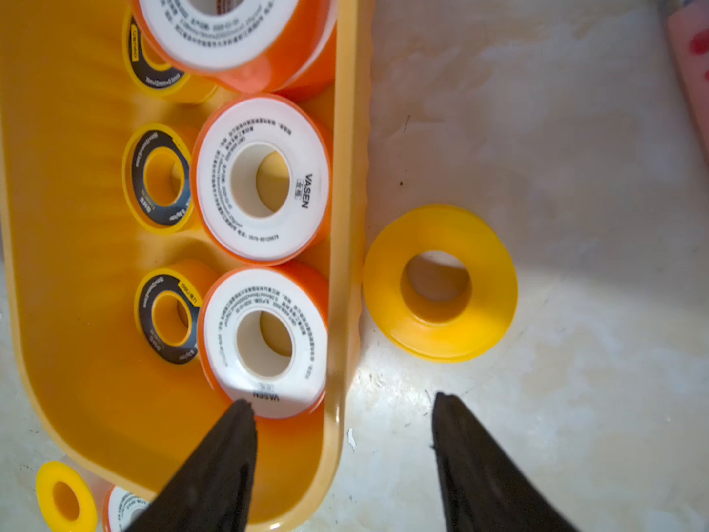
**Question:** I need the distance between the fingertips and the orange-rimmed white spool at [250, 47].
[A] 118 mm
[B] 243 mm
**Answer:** [A]

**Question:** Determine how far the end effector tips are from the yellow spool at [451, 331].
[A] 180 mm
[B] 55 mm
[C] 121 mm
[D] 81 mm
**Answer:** [B]

